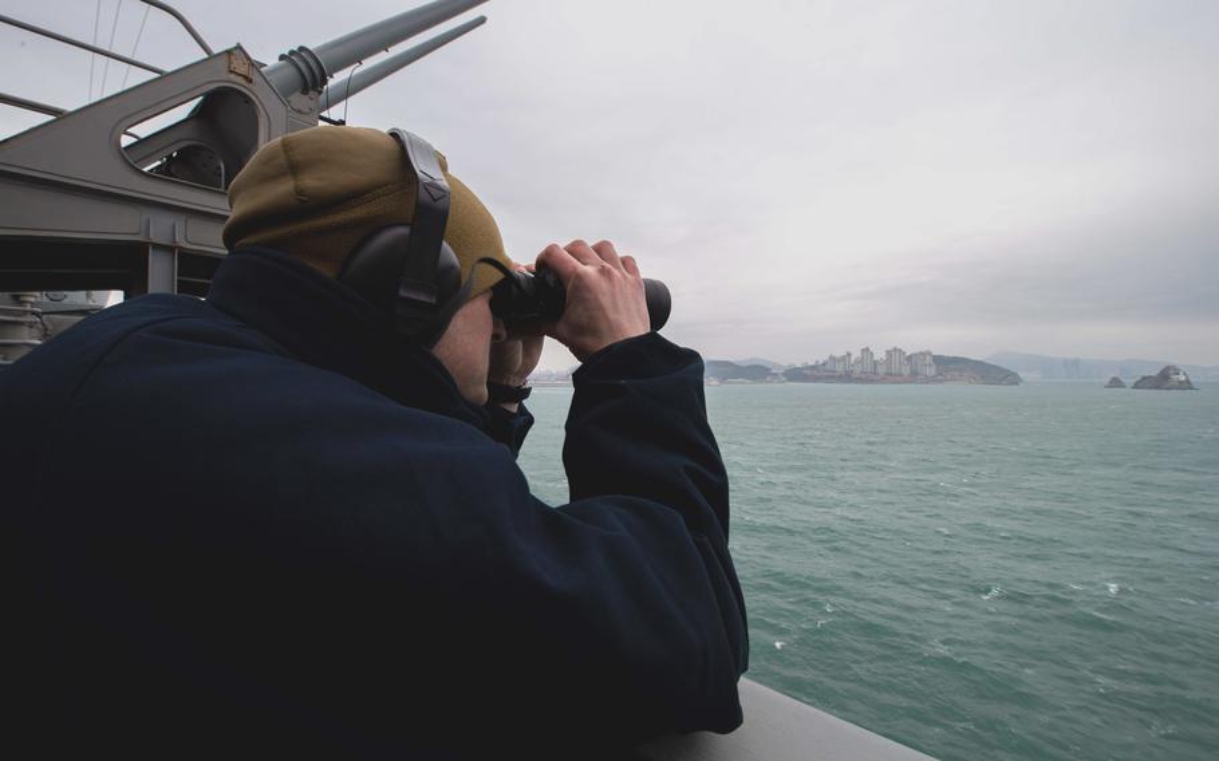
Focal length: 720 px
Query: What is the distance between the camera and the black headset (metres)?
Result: Roughly 0.604 m.
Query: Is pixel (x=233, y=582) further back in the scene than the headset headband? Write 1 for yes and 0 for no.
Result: 0
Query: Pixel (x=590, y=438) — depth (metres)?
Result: Roughly 0.648 m.
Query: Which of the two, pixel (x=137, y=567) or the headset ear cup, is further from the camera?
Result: The headset ear cup.
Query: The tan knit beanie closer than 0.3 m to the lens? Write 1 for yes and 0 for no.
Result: 0
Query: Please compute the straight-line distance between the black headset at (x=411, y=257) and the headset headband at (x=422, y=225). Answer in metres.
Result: Roughly 0.033 m.
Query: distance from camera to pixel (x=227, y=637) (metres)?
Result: Roughly 0.430 m.
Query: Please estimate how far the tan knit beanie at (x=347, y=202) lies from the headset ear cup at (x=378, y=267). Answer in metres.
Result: Roughly 0.063 m.
